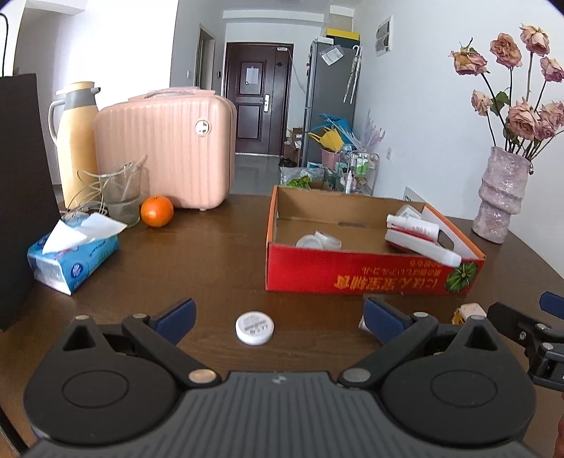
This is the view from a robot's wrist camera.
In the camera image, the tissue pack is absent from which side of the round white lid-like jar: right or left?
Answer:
Right.
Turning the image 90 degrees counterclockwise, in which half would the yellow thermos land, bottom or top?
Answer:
Bottom.
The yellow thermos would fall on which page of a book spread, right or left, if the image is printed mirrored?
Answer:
Right.
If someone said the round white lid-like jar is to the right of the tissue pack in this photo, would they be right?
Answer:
Yes.
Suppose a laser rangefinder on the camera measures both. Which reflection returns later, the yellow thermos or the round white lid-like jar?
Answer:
The yellow thermos.
